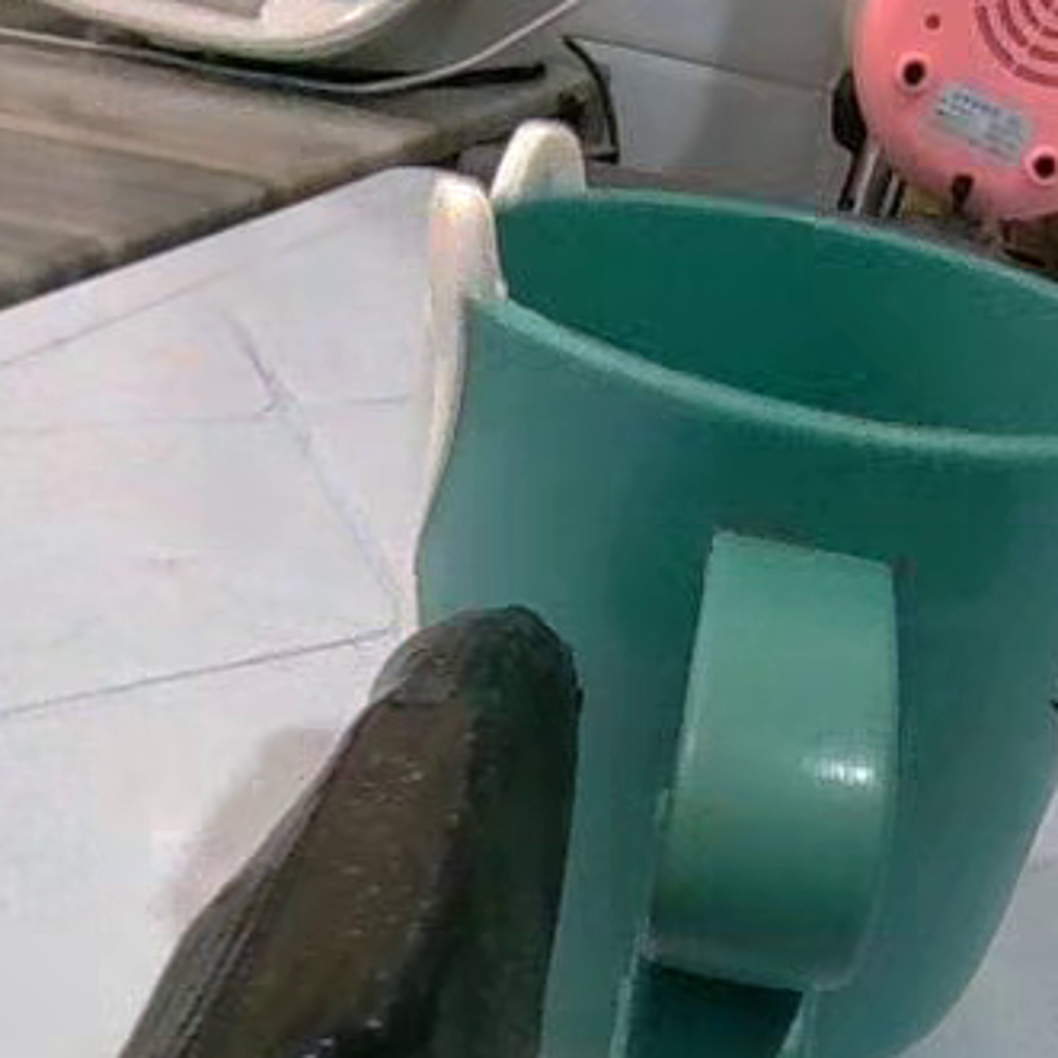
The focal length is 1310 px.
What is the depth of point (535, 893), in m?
0.085
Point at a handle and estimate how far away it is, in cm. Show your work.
Position in the image: (771, 851)
Edge pixels: (659, 863), (873, 904)
Apparent size = sqrt((873 - 659)^2 + (904 - 863)^2) = 218 px
True size ≈ 1.4 cm
Depth = focal length * true size / apparent size = 1310 * 1.4 / 218 = 8.4 cm
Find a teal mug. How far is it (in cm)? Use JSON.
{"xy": [823, 477], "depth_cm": 10.4}
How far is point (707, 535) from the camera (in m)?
0.109
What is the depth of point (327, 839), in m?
0.067
